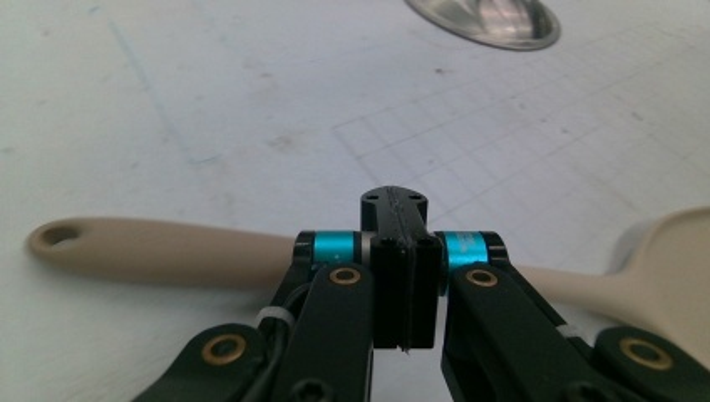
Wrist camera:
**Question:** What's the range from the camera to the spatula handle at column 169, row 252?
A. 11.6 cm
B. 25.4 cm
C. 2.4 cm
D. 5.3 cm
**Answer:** A.

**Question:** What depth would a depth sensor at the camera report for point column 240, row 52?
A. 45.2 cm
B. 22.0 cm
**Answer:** B.

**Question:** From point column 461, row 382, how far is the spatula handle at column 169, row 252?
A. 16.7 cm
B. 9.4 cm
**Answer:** B.

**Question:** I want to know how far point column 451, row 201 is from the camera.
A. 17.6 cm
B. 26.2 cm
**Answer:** A.

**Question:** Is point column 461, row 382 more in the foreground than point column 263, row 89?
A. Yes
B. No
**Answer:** A.

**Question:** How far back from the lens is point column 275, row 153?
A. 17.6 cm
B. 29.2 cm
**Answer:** A.

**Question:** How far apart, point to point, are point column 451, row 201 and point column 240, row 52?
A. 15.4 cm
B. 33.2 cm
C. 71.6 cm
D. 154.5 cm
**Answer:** A.

